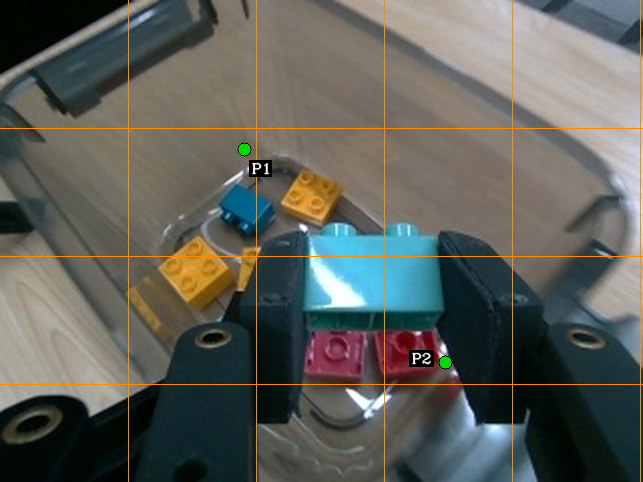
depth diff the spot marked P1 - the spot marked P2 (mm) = 84
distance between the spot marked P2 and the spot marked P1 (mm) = 202
